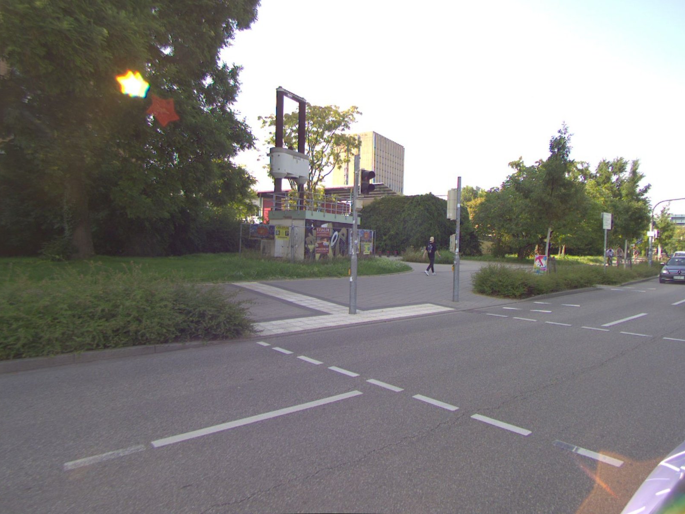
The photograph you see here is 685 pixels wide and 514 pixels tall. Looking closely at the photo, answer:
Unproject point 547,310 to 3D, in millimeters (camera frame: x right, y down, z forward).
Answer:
(5192, 1296, 10887)

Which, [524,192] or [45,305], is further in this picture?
[524,192]

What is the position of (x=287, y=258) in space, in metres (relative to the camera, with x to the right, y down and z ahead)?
(-2.51, 0.06, 19.19)

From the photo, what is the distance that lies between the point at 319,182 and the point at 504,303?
4300 centimetres

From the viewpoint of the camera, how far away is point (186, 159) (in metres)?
13.7

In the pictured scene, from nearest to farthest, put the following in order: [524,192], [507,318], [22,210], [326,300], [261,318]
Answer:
[261,318] → [507,318] → [326,300] → [524,192] → [22,210]

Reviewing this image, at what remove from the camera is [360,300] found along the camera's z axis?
11.4 m

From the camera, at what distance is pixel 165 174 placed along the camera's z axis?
13.4m

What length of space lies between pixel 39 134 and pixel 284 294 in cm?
689

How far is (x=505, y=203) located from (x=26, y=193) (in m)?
31.7

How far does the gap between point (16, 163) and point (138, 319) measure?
8.08 m

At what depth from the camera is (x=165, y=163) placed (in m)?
13.5

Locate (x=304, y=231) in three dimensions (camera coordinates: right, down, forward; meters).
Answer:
(-1.83, -1.20, 20.47)

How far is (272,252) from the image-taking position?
20.9m

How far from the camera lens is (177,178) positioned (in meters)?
13.7

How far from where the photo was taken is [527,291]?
14.2 m

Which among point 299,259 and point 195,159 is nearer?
point 195,159

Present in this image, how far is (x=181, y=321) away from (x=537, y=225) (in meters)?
31.7

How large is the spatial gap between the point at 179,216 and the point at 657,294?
21.8 m

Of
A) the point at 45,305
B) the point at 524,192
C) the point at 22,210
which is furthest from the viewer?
the point at 22,210

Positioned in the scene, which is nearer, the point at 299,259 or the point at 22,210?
the point at 299,259

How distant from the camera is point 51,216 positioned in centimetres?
2049

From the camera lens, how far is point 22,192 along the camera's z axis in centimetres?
2057
